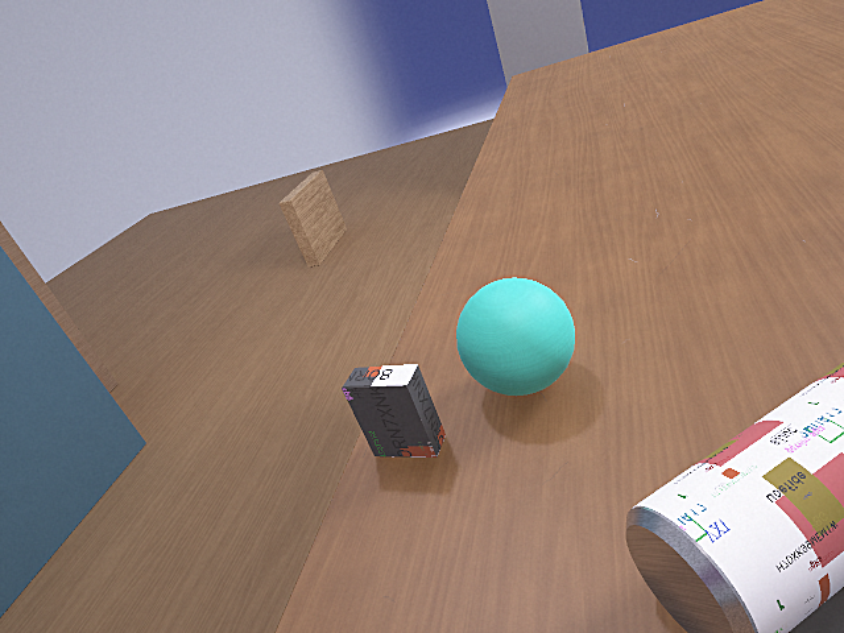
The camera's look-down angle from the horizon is 28 degrees.
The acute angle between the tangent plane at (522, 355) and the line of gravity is 14 degrees.
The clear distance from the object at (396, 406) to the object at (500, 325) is 27 mm.
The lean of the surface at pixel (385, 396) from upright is 0 degrees.
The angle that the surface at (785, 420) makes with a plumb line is 67 degrees.
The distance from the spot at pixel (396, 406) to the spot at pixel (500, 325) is 69 mm.
